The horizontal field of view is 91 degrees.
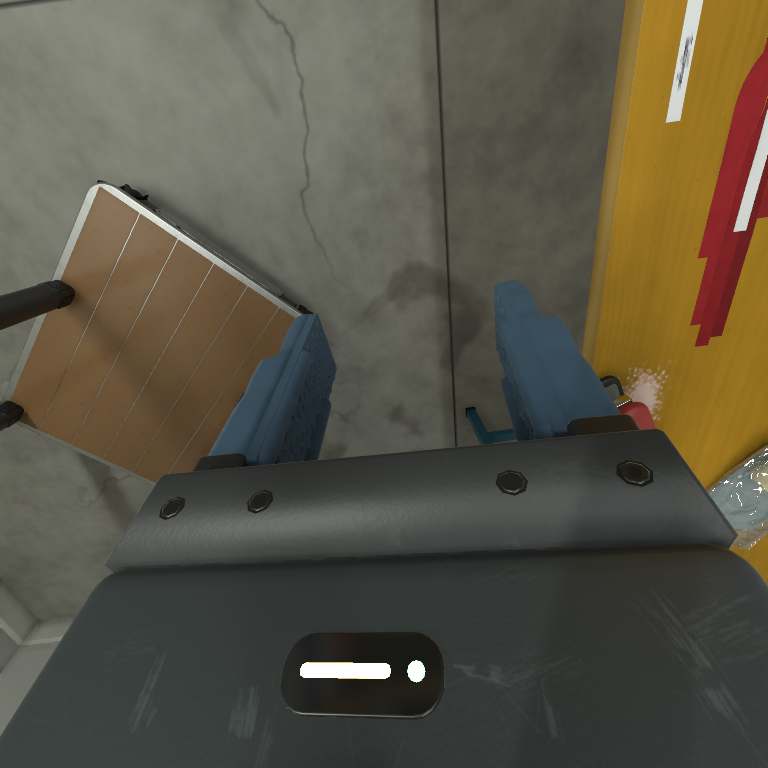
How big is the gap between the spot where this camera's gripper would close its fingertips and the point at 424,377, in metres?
1.096

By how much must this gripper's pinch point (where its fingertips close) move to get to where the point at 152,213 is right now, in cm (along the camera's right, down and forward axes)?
(-53.6, -36.6, 70.6)

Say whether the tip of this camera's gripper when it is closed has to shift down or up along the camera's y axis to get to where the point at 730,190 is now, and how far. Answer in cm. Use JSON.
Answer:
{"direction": "up", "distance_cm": 15.0}

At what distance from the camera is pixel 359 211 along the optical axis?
1.007 m

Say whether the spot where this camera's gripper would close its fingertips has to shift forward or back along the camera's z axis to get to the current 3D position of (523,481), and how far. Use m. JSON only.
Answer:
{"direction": "back", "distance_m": 0.093}

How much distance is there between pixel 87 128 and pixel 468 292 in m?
1.035

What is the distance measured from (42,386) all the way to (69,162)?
0.580m

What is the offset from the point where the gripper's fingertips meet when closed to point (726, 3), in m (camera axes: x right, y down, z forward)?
(0.242, -0.258, 0.126)

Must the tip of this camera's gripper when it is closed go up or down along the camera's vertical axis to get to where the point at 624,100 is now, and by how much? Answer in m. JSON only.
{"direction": "up", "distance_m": 0.209}

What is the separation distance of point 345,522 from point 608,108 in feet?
4.125

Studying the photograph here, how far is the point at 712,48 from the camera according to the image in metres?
0.289

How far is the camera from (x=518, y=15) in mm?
846

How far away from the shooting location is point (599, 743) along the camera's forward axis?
0.035 m

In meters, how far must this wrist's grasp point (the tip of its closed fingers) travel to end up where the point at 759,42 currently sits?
0.392

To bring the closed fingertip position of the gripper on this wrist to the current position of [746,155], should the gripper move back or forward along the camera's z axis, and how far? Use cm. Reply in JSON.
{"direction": "forward", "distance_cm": 17.1}

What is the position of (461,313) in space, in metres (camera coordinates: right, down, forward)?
(0.236, -0.215, 1.150)

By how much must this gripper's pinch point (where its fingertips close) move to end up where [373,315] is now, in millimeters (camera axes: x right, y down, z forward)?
(-41, -185, 985)

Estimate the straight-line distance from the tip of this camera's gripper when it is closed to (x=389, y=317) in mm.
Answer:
1007

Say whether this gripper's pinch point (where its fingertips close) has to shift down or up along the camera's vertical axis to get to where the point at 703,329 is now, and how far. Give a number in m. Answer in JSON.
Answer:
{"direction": "up", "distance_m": 0.035}

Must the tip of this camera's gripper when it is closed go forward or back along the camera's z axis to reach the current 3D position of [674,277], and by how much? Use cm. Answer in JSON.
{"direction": "forward", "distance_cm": 21.6}
